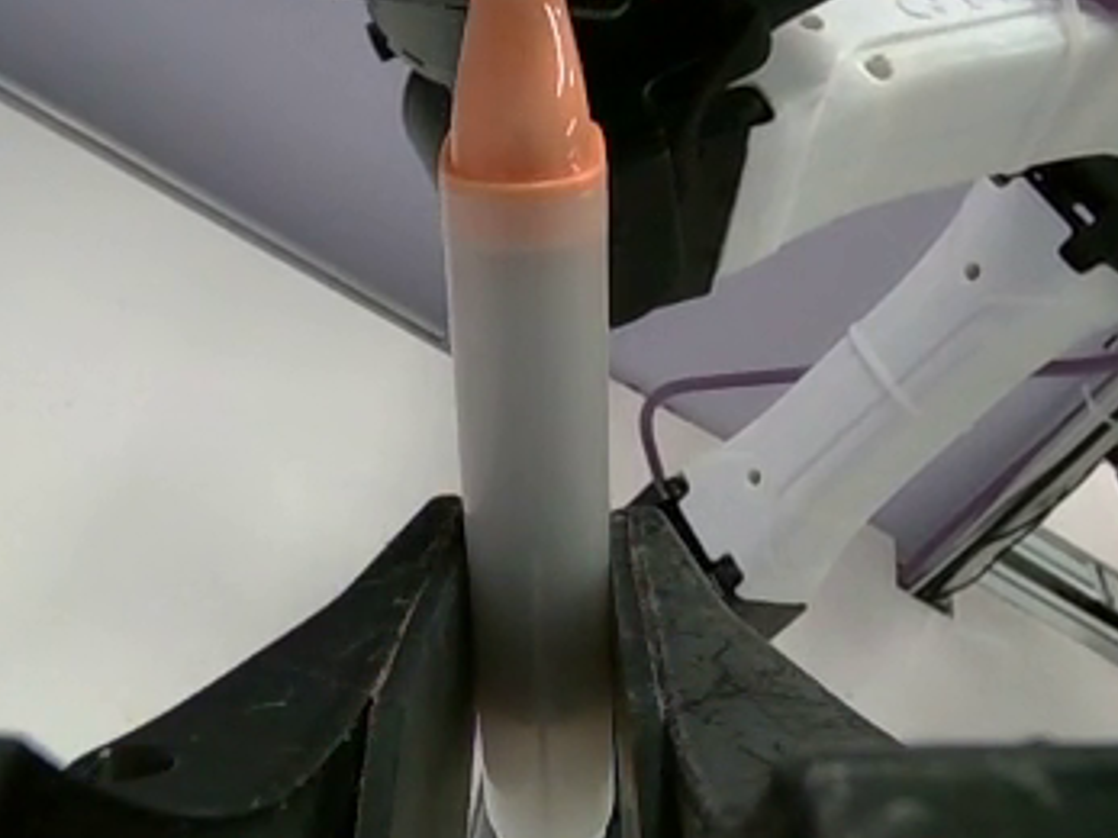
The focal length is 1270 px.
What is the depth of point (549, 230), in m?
0.103
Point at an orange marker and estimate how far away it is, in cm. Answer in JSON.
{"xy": [526, 169], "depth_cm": 10.1}
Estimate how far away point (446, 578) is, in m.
0.117
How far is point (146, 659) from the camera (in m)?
0.517
